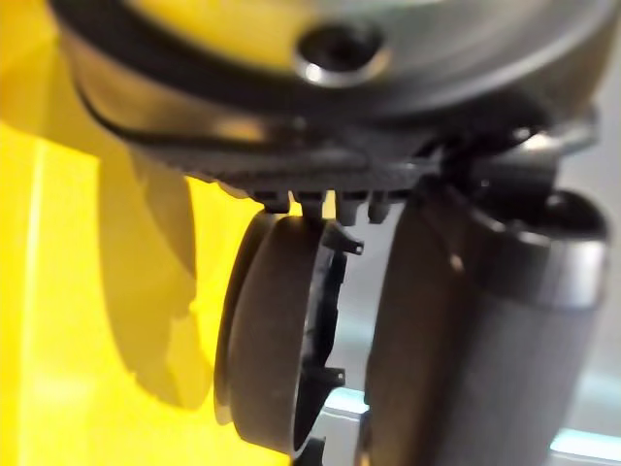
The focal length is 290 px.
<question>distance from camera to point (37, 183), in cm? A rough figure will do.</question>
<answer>Roughly 6 centimeters from the viewpoint.</answer>
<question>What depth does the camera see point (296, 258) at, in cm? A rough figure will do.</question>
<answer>Roughly 14 centimeters.</answer>
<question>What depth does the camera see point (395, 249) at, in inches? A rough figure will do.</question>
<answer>Close to 3 inches.</answer>
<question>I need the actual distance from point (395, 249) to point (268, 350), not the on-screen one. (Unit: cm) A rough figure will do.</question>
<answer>About 9 centimeters.</answer>
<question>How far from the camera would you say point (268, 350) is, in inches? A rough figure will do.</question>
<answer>Approximately 5 inches.</answer>
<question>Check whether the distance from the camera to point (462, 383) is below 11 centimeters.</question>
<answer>Yep.</answer>
